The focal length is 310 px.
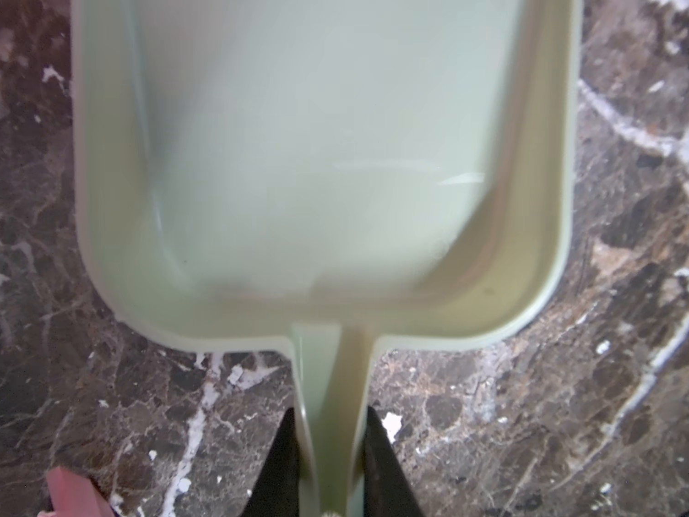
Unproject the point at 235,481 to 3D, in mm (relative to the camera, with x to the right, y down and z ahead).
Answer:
(-51, 98, 146)

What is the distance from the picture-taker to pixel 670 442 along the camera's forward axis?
14.6 cm

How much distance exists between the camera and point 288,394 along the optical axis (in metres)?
0.133

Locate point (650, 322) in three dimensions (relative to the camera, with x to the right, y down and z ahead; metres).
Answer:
(0.121, 0.023, 0.128)

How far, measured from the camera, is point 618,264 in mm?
121

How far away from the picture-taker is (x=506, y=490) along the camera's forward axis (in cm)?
15.2

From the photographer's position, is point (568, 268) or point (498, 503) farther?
point (498, 503)

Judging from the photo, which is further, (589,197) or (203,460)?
(203,460)

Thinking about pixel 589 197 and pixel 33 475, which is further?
pixel 33 475

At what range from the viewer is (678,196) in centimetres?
11.4

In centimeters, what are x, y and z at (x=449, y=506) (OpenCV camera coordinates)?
(5.0, 11.1, 15.4)

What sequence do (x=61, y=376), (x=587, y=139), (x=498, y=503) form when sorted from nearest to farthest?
(x=587, y=139), (x=61, y=376), (x=498, y=503)

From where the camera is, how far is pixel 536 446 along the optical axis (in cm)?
14.5

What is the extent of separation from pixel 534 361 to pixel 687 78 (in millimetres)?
103

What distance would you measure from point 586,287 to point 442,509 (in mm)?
116

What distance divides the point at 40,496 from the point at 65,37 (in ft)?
0.626

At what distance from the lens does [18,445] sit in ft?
0.449

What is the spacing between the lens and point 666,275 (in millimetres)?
123

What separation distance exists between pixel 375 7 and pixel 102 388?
0.170 metres

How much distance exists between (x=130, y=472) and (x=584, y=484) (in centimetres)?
21.2

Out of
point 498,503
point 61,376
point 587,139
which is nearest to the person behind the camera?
point 587,139

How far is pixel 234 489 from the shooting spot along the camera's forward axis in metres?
0.147

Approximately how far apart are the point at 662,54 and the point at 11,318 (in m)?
0.250
